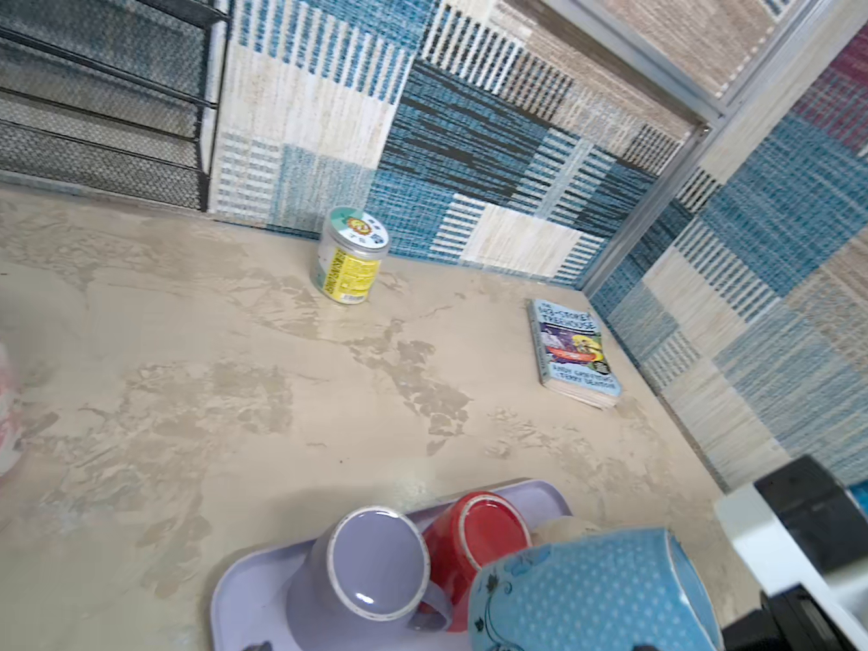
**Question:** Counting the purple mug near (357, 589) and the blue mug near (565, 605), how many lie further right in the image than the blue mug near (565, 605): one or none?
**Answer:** None

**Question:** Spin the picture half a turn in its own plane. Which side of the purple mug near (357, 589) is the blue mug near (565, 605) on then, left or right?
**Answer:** Left

